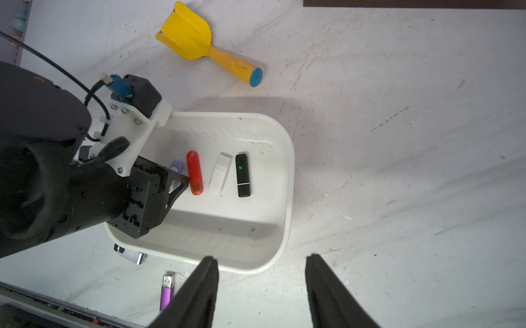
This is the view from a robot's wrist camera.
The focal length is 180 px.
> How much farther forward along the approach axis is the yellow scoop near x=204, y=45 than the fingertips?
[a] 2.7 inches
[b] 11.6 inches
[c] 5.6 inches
b
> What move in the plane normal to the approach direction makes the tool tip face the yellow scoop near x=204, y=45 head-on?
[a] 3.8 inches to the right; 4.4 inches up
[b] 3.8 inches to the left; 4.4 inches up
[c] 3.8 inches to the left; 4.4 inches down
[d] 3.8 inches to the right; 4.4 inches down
b
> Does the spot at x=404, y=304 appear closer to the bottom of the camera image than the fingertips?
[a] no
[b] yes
b
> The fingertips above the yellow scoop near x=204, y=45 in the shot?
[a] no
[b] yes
a
